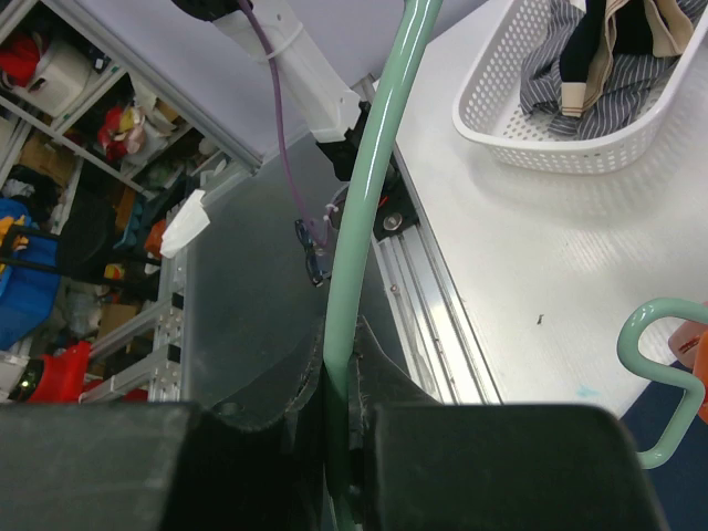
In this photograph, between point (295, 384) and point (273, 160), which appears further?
point (273, 160)

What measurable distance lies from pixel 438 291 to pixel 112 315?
6.201 ft

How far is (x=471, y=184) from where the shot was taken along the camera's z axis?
0.594 metres

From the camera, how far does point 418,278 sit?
0.573 meters

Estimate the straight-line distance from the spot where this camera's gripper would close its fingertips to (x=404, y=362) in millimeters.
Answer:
395

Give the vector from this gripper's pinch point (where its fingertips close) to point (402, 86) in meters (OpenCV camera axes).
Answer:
(0.015, -0.057, -0.058)

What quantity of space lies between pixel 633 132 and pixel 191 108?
683mm

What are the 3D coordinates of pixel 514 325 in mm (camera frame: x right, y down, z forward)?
(173, 62, 477)

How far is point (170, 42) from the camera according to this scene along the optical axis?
2.318ft

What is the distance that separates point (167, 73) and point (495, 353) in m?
0.689

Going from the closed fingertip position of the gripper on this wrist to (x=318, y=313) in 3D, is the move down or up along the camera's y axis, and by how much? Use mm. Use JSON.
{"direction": "down", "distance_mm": 47}

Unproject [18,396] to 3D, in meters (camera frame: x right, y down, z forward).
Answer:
(-0.628, 0.238, 0.804)

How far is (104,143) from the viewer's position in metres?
2.102

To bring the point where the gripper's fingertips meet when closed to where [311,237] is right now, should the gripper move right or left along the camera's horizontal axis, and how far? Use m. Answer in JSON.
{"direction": "left", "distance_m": 0.068}

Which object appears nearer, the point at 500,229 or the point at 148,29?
the point at 500,229

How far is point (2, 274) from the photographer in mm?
1481

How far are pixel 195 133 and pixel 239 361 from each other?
1971mm

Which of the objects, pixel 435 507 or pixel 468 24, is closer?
pixel 435 507

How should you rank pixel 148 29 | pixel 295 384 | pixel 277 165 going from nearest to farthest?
1. pixel 295 384
2. pixel 148 29
3. pixel 277 165

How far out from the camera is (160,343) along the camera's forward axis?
0.828 m

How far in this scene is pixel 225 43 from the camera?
2.397 ft

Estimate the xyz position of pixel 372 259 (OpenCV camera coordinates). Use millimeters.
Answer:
(23, -13, 632)

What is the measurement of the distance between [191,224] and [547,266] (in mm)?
741

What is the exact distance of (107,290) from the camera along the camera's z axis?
2102 mm

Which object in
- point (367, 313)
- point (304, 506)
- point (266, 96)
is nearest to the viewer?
point (304, 506)

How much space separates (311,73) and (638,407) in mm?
457

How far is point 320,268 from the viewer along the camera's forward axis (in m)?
0.672
